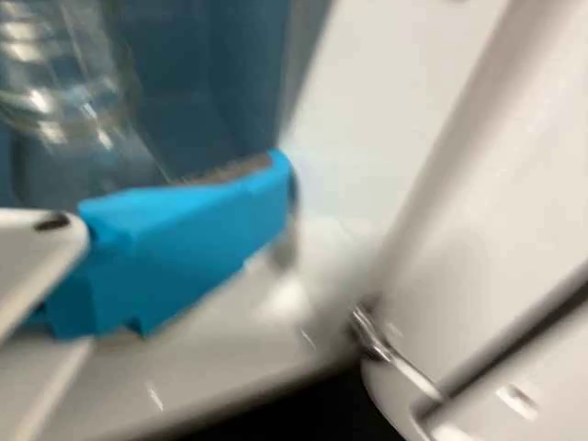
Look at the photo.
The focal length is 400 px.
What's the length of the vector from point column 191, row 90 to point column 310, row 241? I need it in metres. 0.139 m
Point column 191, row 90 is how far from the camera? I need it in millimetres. 253 mm
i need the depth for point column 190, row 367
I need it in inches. 6.6 in
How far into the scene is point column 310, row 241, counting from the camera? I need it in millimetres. 176 mm
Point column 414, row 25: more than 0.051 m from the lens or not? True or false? True
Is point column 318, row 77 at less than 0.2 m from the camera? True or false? True
